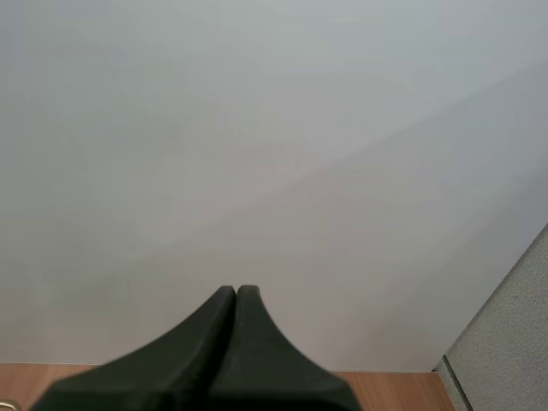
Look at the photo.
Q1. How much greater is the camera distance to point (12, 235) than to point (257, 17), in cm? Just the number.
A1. 11.7

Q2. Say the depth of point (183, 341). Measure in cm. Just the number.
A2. 7.1

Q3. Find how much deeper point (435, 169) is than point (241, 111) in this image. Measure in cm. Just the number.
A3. 5.2

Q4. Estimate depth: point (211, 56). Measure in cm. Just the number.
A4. 27.4

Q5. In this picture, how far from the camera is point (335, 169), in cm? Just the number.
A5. 34.9

